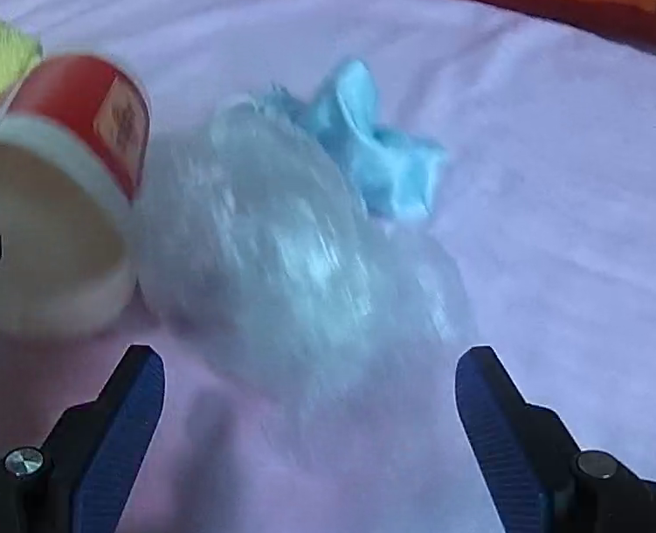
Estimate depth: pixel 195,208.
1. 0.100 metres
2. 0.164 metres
1.
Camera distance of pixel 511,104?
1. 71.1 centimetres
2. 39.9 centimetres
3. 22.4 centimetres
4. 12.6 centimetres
3.
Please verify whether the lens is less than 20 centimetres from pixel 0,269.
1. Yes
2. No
1.
